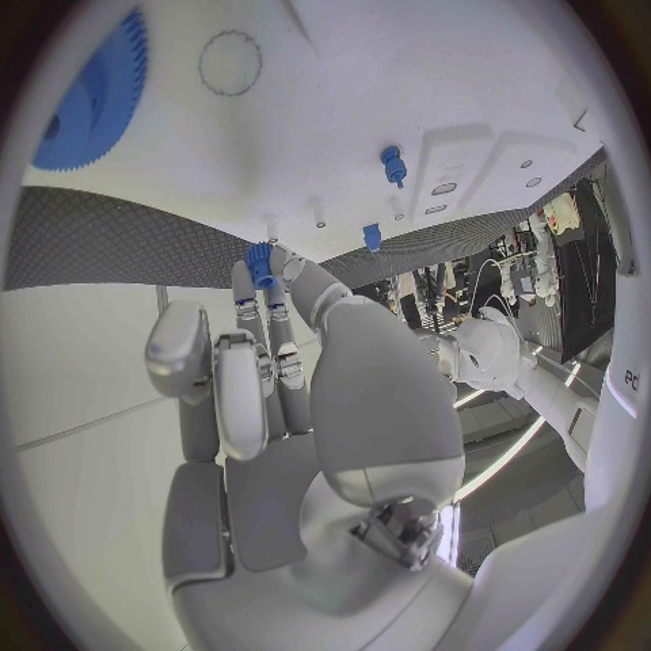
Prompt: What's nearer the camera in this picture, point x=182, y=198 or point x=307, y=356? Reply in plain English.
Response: Point x=182, y=198, by the look of it.

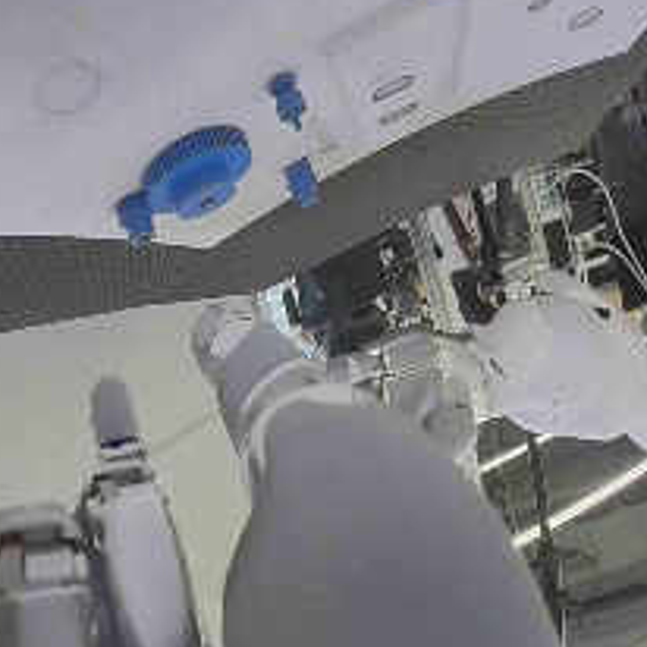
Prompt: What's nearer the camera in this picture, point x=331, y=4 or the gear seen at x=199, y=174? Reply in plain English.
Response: Point x=331, y=4, by the look of it.

